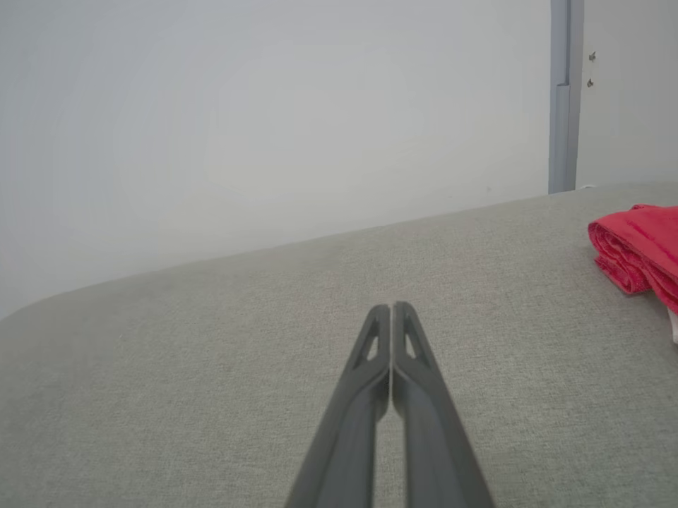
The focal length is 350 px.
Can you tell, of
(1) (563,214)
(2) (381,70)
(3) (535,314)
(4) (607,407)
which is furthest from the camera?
(2) (381,70)

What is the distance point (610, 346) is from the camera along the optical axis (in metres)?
0.205

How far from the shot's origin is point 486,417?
0.199 m

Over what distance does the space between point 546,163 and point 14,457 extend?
0.761 metres

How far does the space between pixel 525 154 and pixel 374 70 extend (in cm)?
29.3

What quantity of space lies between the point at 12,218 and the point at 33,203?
74 millimetres

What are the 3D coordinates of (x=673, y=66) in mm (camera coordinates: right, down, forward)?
(555, -315, 495)

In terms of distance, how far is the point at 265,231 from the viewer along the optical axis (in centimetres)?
71.8

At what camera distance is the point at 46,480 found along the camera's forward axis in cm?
27.4

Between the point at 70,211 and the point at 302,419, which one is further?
the point at 70,211

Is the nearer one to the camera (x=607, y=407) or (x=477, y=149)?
(x=607, y=407)

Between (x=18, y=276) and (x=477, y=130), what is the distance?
1038 mm

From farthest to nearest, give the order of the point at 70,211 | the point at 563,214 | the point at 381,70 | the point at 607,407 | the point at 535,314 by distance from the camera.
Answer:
the point at 70,211 > the point at 381,70 > the point at 563,214 > the point at 535,314 > the point at 607,407

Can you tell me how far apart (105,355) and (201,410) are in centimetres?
17.5

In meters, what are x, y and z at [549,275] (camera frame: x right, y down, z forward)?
(0.179, 0.018, 0.278)

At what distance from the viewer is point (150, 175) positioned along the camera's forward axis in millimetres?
688

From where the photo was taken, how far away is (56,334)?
0.487 meters

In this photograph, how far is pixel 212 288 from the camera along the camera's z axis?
0.444m

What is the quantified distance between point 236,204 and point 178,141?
144 millimetres

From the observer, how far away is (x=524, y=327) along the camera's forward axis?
240mm

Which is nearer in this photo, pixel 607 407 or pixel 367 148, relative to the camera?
pixel 607 407

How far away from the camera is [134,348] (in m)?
0.380

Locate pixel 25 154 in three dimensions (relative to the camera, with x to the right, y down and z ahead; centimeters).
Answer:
(-56.7, -18.2, 68.2)
